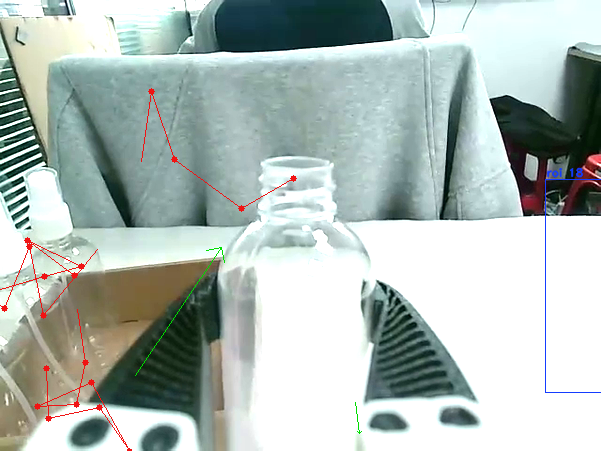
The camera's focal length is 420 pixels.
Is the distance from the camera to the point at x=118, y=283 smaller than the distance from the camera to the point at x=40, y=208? no
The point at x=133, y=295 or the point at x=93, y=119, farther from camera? the point at x=93, y=119
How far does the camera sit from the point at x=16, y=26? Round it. 91 centimetres
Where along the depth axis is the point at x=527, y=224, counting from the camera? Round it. 50 centimetres
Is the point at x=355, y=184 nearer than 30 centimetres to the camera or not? no
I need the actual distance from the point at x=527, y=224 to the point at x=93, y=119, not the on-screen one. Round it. 51 centimetres
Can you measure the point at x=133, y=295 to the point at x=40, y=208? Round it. 11 centimetres
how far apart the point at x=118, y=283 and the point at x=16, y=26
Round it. 90 centimetres
